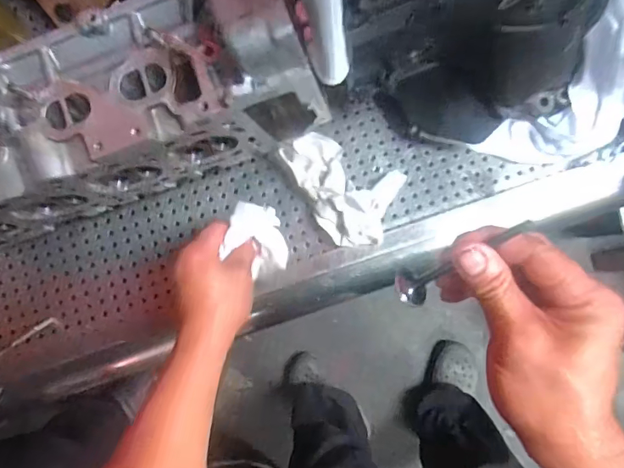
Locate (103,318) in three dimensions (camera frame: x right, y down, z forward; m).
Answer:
(-0.256, 0.104, 0.612)

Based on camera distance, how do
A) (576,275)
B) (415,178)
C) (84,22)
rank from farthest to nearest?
(415,178) → (84,22) → (576,275)

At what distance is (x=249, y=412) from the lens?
1.211 m

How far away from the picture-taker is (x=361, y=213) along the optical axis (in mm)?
554

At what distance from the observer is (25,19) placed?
0.647 m

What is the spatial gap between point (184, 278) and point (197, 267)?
0.016 meters

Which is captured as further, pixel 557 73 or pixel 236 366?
pixel 236 366

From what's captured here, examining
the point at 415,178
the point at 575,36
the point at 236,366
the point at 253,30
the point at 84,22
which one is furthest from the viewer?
the point at 236,366

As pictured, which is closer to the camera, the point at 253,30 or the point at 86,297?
the point at 253,30

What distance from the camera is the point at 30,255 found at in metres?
0.633

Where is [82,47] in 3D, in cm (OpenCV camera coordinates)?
(-19.6, -16.0, 42.8)

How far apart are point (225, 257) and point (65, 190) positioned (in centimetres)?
16.0

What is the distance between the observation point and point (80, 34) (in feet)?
1.391

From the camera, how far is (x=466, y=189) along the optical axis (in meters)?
0.590

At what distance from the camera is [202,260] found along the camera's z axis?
45.7 cm

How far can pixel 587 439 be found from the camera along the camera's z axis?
22.9 centimetres

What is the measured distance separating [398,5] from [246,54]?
130 mm

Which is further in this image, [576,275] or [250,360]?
[250,360]

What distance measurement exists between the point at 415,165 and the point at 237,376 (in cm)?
82.0

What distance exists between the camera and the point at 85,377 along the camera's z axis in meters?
0.633

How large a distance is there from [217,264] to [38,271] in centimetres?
30.8

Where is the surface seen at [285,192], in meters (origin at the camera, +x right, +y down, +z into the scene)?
(-0.033, -0.053, 0.616)

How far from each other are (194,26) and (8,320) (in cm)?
44.7
